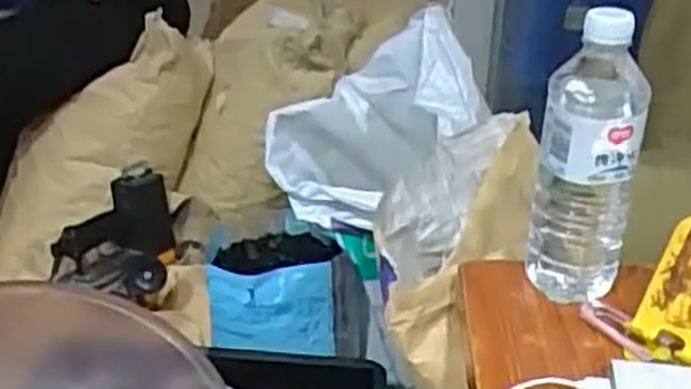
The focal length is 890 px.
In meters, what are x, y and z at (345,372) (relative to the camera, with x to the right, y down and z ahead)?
(0.000, 0.214, 1.062)

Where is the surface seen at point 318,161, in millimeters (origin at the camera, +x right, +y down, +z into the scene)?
(-34, -42, 1146)

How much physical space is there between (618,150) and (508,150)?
16.37 inches

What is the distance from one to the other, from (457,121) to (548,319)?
473mm

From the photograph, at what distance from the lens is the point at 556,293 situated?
26.86 inches

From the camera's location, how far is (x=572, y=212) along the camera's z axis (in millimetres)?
645

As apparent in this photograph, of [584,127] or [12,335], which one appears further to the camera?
[12,335]

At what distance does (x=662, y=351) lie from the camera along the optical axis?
594 millimetres

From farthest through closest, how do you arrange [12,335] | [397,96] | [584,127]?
[397,96], [12,335], [584,127]

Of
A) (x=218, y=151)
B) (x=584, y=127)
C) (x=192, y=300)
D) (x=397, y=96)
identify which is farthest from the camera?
(x=218, y=151)

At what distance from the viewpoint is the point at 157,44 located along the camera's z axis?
4.684ft

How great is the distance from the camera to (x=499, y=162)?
3.279 feet

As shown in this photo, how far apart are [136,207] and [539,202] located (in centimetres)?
84.8

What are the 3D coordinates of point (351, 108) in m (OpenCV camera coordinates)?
(0.007, -0.109, 1.141)

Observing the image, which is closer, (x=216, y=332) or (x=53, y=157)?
(x=216, y=332)

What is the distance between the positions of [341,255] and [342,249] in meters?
0.011

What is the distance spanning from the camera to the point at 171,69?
53.60 inches

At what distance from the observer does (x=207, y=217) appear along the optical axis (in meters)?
1.443

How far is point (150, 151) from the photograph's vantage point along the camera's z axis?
1.402 meters

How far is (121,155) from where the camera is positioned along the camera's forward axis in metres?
1.409

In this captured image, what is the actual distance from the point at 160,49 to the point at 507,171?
671 millimetres

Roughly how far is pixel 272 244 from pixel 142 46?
0.470m

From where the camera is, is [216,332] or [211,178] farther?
[211,178]
